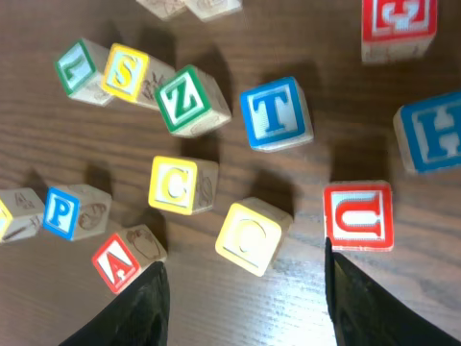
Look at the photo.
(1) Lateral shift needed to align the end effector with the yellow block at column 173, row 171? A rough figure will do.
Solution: left: 4 cm
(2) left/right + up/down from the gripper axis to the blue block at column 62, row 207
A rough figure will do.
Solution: left: 12 cm, then down: 4 cm
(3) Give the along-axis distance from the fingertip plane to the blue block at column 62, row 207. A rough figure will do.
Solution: 11 cm
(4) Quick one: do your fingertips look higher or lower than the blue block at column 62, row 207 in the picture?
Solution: lower
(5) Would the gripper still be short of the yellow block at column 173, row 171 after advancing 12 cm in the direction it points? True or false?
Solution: false
